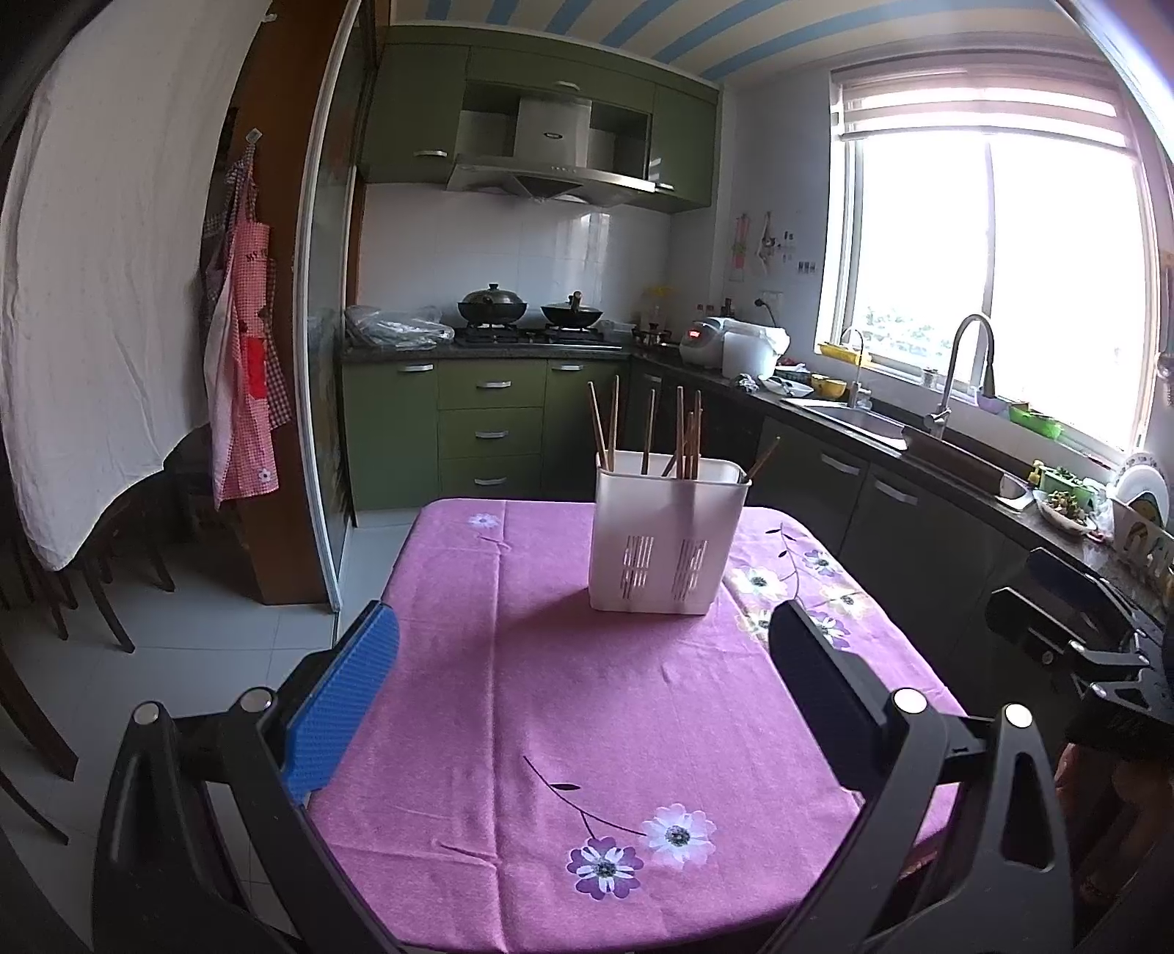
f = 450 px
Question: The white slotted utensil holder width, in cm?
Answer: 13.8

Question: how far is the pink flowered tablecloth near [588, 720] from the hanging apron near [246, 381] in real life
Report lengths in cm.
Answer: 119.1

Question: Next: the hanging apron or the white slotted utensil holder, which is closer to the camera?
Answer: white slotted utensil holder

Question: What is the distance between the camera and the pink flowered tablecloth, in cm?
Answer: 33.1

